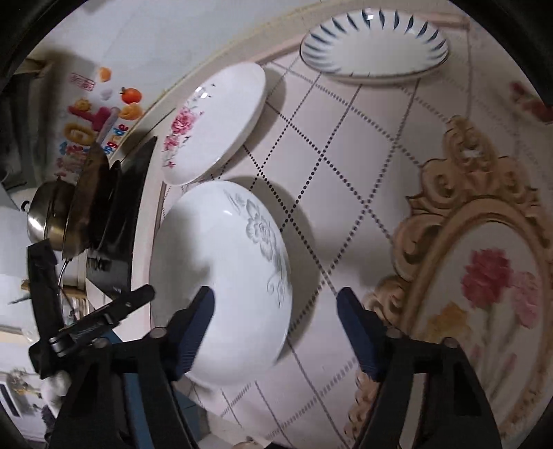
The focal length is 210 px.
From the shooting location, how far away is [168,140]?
0.295 m

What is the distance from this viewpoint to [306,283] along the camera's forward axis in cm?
17.0

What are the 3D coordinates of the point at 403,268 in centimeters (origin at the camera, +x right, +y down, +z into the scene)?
(9.1, 2.4, 13.2)

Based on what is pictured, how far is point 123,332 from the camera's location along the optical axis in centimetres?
36.8

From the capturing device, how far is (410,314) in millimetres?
122

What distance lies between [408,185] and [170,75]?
448 millimetres

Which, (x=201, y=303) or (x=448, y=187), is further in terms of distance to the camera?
(x=448, y=187)

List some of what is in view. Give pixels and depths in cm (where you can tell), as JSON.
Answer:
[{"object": "gold-framed oval flower tray", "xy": [484, 276]}, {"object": "wok", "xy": [86, 207]}, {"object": "pink-flower plate", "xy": [214, 124], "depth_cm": 28.0}, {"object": "blue-striped plate", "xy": [375, 52]}, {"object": "steel pot", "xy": [41, 214]}]

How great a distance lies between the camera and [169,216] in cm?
24.6

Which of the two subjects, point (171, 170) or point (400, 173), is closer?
point (400, 173)

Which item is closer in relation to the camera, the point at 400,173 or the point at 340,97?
the point at 400,173

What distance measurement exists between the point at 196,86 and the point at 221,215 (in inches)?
12.05

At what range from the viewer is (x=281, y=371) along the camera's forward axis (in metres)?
0.165

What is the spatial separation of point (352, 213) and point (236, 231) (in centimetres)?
11.7

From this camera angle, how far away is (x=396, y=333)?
72 mm

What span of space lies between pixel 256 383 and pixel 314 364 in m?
0.068

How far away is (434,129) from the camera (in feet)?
0.420

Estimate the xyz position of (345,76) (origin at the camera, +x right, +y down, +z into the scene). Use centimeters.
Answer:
(7.3, -16.6, 17.1)
